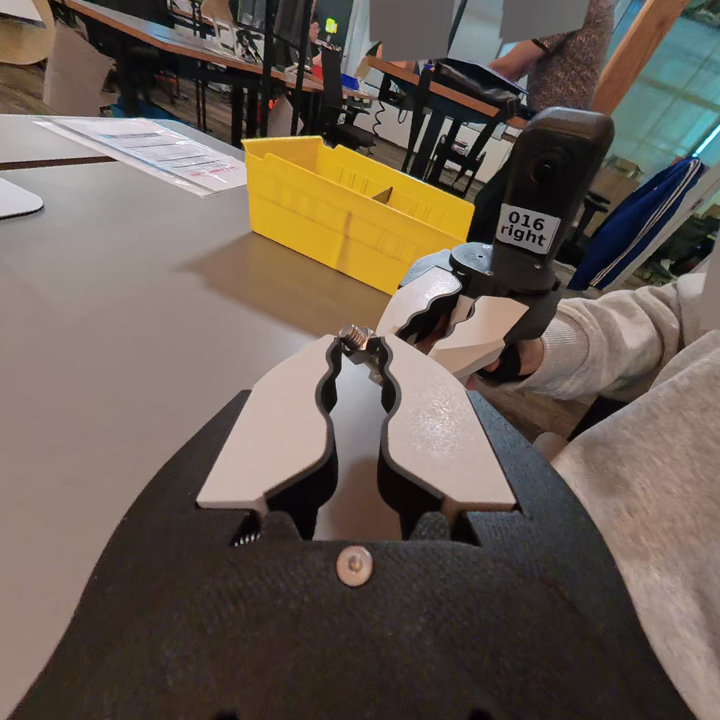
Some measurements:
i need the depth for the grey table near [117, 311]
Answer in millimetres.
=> approx. 252 mm
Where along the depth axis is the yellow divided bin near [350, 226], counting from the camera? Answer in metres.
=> approx. 0.360 m
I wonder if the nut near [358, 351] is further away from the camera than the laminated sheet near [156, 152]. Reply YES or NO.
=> NO
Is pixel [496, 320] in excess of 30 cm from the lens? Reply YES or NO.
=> NO
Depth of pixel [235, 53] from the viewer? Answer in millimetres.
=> approx. 2114 mm
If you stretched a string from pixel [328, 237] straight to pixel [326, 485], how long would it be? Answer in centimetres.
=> approx. 36.0 cm
